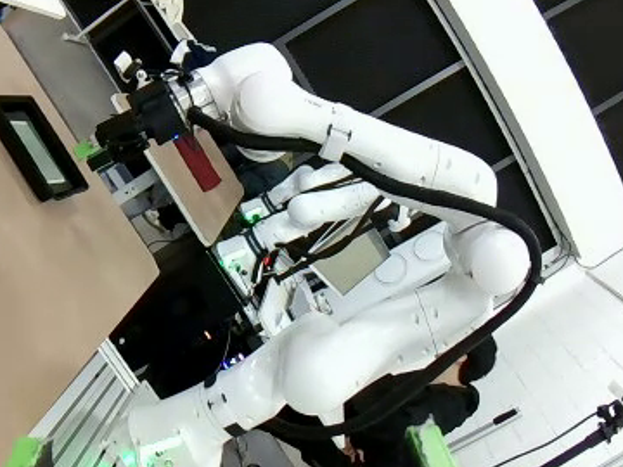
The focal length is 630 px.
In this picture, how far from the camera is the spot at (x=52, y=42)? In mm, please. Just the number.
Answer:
4154
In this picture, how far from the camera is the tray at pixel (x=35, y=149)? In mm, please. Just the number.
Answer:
906
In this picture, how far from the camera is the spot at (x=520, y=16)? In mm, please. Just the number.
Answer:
4414
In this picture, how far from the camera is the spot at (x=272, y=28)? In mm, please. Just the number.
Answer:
4676
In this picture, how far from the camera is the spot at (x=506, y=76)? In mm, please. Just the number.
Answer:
4529
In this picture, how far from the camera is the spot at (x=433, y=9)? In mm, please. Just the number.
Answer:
4627
